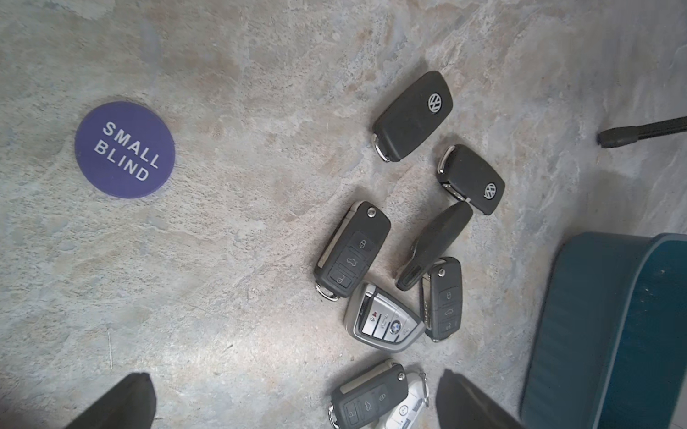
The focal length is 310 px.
Input: Compare the depth of the point at (98, 184) and the point at (502, 128). Which is farther?
Output: the point at (502, 128)
Input: What's the camera's distance to the point at (340, 400) in millimetres?
Output: 234 millimeters
Input: Quick one: depth of the point at (159, 420) in millimetres?
Output: 179 millimeters
Input: So how far away from us is the point at (89, 26) in this picture in millimetres?
Output: 131 millimeters
